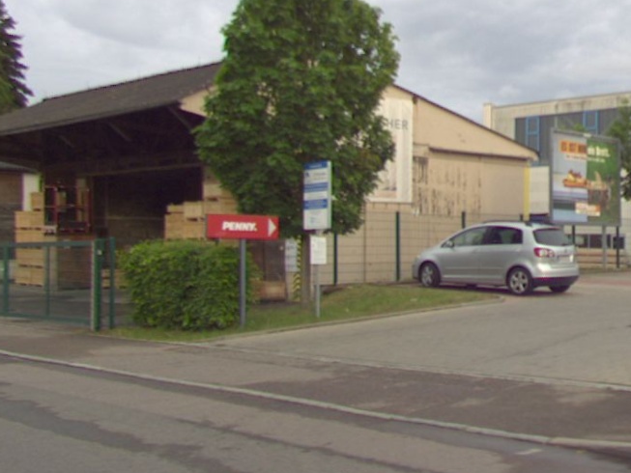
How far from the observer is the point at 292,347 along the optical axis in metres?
16.2

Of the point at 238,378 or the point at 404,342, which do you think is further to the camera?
the point at 404,342

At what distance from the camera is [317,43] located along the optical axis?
20.0m

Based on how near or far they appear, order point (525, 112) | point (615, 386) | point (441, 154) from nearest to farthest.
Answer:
point (615, 386) < point (441, 154) < point (525, 112)

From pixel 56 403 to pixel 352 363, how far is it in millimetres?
3919

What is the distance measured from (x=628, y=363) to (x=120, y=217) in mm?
35344

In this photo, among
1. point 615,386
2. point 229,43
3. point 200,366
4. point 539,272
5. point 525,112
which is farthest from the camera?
point 525,112

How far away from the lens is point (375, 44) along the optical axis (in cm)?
1998

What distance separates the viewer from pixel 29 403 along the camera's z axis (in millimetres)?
11611

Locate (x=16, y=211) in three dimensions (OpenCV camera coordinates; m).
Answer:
(-12.77, -1.06, 46.74)

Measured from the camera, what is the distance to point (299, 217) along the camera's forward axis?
19.7 m

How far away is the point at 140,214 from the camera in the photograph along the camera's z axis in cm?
4531

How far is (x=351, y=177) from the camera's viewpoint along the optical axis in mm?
19415

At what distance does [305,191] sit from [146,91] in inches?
653

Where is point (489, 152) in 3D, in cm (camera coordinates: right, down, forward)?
(598, -286, 3312)

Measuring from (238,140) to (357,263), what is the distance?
1115 cm

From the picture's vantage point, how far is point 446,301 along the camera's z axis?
20.2 m

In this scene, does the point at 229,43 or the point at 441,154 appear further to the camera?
the point at 441,154

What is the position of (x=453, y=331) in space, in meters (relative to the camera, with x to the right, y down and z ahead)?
(2.34, 1.58, 16.37)

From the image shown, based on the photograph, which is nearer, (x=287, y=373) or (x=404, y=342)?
(x=287, y=373)

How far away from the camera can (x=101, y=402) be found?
1179 cm

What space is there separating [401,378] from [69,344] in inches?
359

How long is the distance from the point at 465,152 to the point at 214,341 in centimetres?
1715
